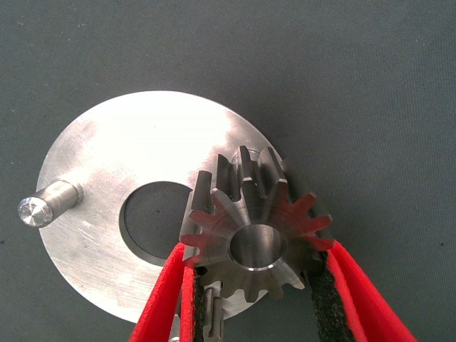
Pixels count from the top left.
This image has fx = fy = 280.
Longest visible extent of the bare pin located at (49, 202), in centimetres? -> It comes to about 3.0 centimetres.
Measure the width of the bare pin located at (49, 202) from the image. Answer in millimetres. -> About 14 millimetres across.
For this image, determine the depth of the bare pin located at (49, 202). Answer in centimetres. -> 11.8 centimetres, roughly.
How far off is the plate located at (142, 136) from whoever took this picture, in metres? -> It's about 0.133 metres away.
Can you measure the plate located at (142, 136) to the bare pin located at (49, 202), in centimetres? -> ~5.0 centimetres
